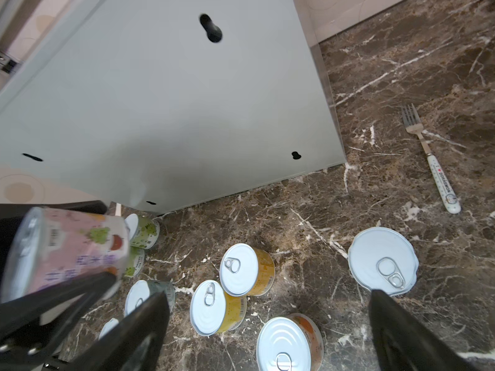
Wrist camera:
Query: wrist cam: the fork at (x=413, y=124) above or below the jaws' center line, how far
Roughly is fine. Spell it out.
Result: Up by fourteen millimetres
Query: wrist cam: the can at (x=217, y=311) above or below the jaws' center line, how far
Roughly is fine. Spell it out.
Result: Down by two hundred twenty-eight millimetres
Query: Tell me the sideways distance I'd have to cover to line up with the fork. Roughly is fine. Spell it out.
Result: Right by two hundred forty-five millimetres
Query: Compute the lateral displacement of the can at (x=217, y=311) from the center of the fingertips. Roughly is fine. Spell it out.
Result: Left by seventy-seven millimetres
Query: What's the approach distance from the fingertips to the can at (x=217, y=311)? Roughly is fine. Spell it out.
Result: One hundred forty-seven millimetres
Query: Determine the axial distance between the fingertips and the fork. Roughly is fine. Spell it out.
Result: Two hundred eighty-five millimetres
